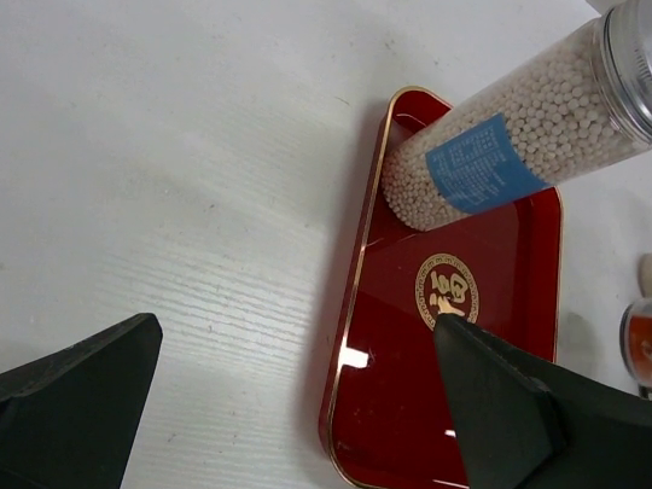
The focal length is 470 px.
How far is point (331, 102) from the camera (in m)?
0.287
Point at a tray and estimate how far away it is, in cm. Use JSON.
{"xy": [386, 435], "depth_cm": 25.9}
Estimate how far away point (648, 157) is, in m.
0.483
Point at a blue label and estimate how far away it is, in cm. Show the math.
Position in the image: (478, 172)
Edge pixels: (462, 132), (502, 204)
Apparent span = √((502 - 462)² + (204 - 132)²) = 82 px
True span ≈ 4.3 cm
Distance = focal length × true span / apparent span = 470 × 4.3 / 82 = 24.6 cm
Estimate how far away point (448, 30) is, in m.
0.358
